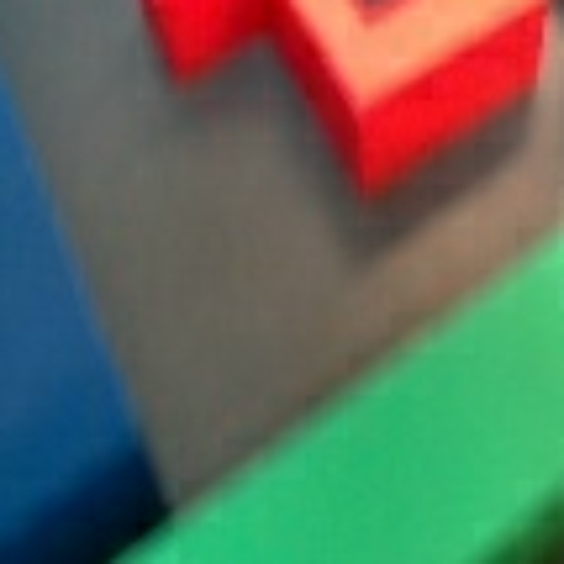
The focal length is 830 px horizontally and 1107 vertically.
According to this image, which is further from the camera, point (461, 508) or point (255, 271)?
point (255, 271)

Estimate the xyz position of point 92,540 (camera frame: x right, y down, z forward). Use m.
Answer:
(-0.042, 0.044, 0.195)

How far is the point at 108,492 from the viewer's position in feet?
0.612

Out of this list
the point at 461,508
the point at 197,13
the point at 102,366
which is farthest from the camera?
the point at 197,13

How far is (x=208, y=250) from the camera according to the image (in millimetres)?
244

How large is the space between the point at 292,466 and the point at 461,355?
0.041 meters

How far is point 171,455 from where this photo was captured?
218mm

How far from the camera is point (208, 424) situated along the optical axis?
0.221 m

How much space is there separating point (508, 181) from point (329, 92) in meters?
0.057

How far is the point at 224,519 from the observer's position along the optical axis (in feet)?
0.561

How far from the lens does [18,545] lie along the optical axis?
18.0cm

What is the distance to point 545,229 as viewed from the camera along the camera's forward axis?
23.3cm

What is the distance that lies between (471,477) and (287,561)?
39 mm

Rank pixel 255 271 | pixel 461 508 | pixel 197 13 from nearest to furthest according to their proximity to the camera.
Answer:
1. pixel 461 508
2. pixel 255 271
3. pixel 197 13

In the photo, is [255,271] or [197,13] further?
[197,13]

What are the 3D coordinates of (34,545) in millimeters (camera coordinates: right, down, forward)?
(-52, 42, 184)

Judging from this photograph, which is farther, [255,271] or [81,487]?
[255,271]

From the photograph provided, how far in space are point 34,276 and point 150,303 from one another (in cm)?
4.3

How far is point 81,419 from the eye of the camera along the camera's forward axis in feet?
0.603

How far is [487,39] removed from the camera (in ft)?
0.761

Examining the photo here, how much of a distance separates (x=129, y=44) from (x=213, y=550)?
156mm

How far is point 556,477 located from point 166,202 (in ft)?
0.440

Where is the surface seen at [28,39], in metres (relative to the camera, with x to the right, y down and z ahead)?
(-0.085, -0.062, 0.288)
